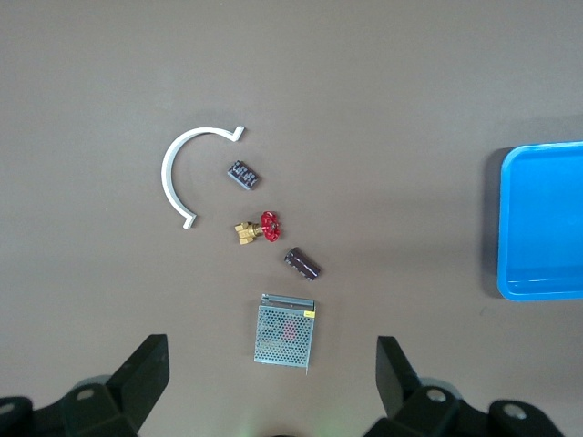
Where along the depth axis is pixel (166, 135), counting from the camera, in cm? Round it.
61 cm
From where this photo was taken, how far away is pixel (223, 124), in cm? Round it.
60 cm
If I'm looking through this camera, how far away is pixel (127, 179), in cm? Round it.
62 cm
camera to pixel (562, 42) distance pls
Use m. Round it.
0.56 m
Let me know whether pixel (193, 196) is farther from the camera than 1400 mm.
no
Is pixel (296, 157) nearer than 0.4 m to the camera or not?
no
